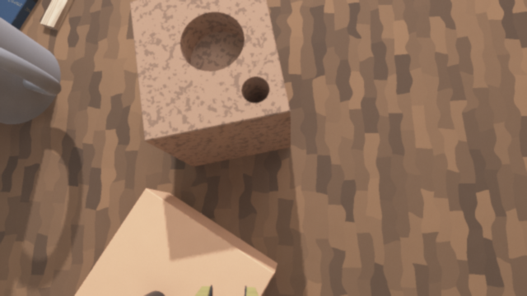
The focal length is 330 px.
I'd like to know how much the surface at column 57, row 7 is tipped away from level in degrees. 0
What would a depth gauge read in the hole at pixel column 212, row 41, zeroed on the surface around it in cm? 2
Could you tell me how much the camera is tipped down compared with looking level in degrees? 77
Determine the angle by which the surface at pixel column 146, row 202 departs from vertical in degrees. 90
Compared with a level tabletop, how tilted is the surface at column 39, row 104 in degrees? 90
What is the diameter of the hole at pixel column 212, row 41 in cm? 3
